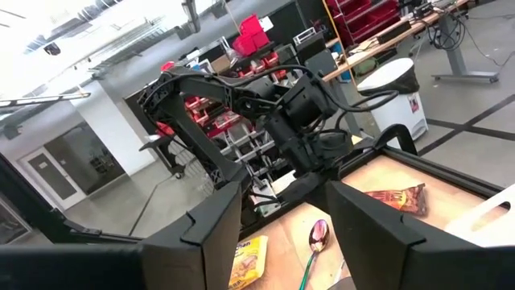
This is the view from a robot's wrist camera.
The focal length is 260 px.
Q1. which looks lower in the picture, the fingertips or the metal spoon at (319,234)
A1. the metal spoon at (319,234)

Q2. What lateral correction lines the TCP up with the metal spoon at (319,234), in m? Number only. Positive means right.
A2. 0.103

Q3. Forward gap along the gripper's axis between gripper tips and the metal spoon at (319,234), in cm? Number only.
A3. 30.7

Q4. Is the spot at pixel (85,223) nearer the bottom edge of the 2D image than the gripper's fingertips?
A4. yes

